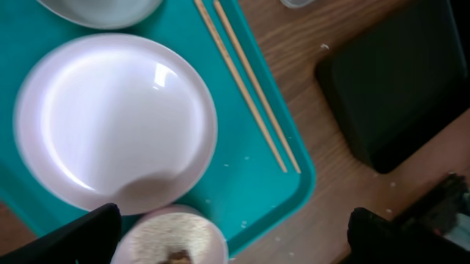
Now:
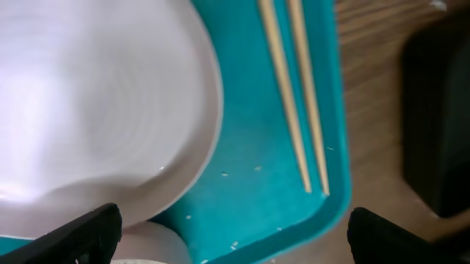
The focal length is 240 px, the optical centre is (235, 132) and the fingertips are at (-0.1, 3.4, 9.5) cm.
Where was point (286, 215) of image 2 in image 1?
[275, 194]
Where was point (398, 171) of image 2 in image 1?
[347, 152]
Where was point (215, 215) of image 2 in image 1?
[225, 198]
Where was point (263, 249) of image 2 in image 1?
[265, 224]
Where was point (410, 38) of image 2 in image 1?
[316, 65]
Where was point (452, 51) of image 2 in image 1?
[333, 67]
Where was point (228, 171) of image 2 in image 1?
[228, 163]
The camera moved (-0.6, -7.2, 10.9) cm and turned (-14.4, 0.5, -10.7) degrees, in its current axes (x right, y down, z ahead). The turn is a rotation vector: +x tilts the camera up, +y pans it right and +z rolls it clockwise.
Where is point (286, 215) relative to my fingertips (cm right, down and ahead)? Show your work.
In image 1: (275, 194)
Lens distortion: small
Without the rotation = (275, 194) rotated by (14.4, -0.5, 10.7) degrees = (265, 139)
Disparity in y = 139 − 215 = -76 px
Pixels from centre = 139 − 132 = 7 px
Depth = (focal length × move down − pixels from centre × move ahead) / disparity = (240 × (-7.2) − 7 × 10.9) / (-76) = (-1728 − 76.3) / (-76) = -1804.3 / (-76) = 23.7 cm
Right of the camera = (x − centre x) × depth / focal length = (286 − 235) × 23.7 / 240 = 5.0 cm
Down from the camera = (y − centre y) × depth / focal length = (215 − 132) × 23.7 / 240 = 8.2 cm
From the fingertips = (right, down, depth) − fingertips = (5.0, 8.2, 23.7) − (-0.1, 3.4, 9.5) = (5.1, 4.8, 14.2) cm
Is that point where the fingertips would close? no
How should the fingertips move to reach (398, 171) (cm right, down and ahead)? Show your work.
In image 1: (347, 152)
Lens distortion: small
Without the rotation = (347, 152) rotated by (14.4, -0.5, 10.7) degrees = (344, 112)
Disparity in y = 112 − 171 = -59 px
Pixels from centre = 112 − 132 = -20 px
Depth = (focal length × move down − pixels from centre × move ahead) / disparity = (240 × (-7.2) − (-20) × 10.9) / (-59) = (-1728 − (-218)) / (-59) = -1510 / (-59) = 25.6 cm
Right of the camera ≈ 17.6 cm
Down from the camera ≈ 4.3 cm
From the fingertips = (right, down, depth) − fingertips = (17.6, 4.3, 25.6) − (-0.1, 3.4, 9.5) = (17.7, 0.9, 16.1) cm
Is that point where the fingertips would close? no
